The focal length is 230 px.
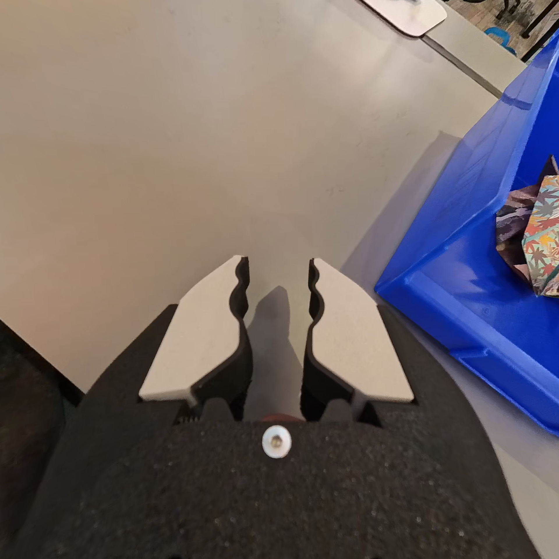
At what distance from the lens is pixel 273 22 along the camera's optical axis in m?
0.278

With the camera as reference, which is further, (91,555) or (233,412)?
(233,412)

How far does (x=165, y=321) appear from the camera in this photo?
0.271 feet

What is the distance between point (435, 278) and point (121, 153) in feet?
0.890

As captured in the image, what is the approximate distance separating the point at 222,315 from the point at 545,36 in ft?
6.439

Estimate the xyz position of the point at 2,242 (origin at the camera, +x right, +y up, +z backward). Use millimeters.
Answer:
(-162, 22, -137)

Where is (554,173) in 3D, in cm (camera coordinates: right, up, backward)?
(28.7, 11.1, -24.4)

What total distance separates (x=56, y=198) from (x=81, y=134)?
2.27 inches

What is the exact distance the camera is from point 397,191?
0.762 ft

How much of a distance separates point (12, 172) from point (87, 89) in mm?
91

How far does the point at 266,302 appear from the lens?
0.163m

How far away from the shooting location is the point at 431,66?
33.6cm

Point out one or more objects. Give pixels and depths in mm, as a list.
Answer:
- grey table [181,121]: 198 mm
- blue bin [453,272]: 210 mm

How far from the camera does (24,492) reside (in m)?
0.149

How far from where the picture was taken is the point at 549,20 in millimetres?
2569

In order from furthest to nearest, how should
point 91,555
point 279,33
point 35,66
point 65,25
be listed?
point 279,33, point 65,25, point 35,66, point 91,555

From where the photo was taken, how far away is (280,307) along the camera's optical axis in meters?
0.165

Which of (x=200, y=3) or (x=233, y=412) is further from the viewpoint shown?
(x=200, y=3)
